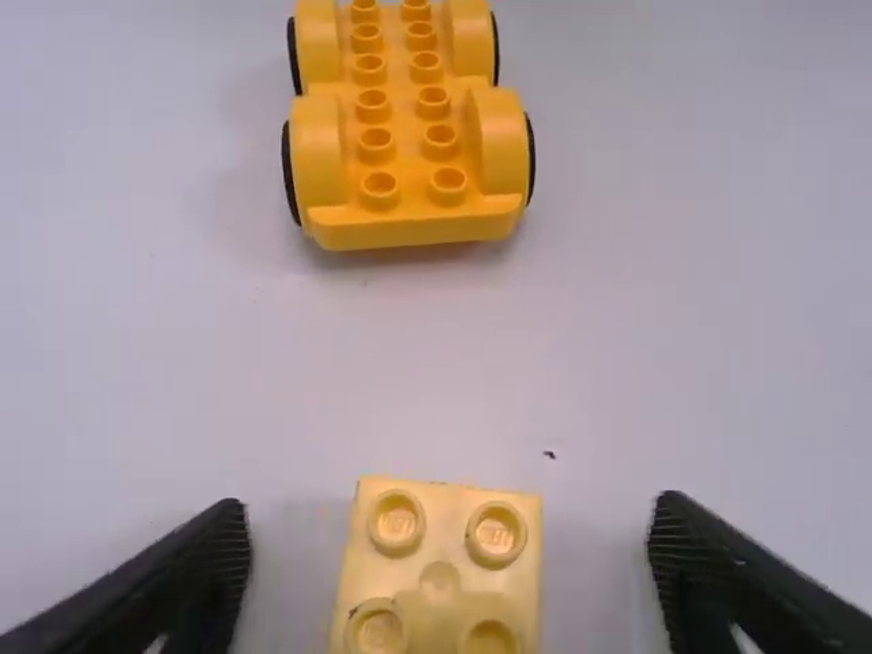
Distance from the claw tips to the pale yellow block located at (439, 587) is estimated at 15 mm.
